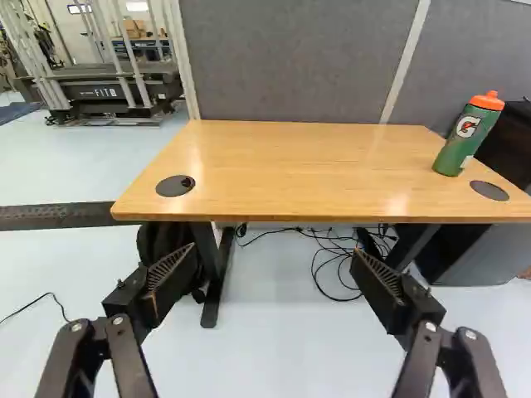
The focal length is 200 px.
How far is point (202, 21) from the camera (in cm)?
65.7
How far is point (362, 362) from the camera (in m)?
0.800
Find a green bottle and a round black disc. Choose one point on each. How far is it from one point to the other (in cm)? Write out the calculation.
Green bottle: at (479, 115), depth ≈ 45.2 cm
Round black disc: at (176, 186), depth ≈ 48.6 cm
Difference across the image ≈ 74.5 cm
Depth difference = 48.6 - 45.2 = 3.4 cm
Straight-line distance = √(difference across the image² + depth difference²) = √(74.5² + 3.4²) = 74.6 cm
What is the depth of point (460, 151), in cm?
51.3
